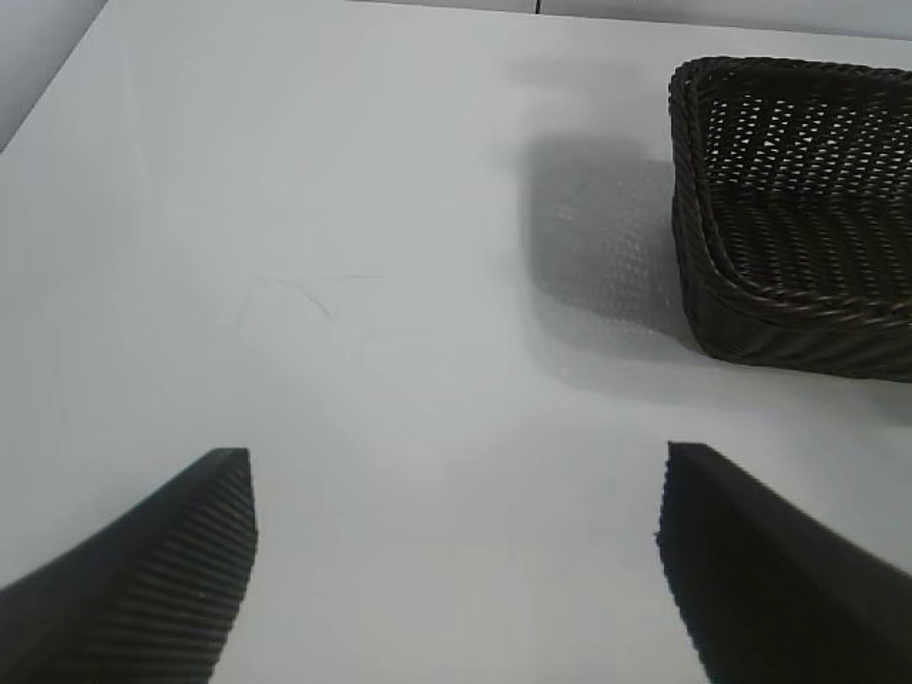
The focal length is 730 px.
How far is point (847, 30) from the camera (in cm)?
68.9
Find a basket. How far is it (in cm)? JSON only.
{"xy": [793, 213], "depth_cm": 50.0}
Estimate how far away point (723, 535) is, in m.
0.10
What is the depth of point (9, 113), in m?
0.55
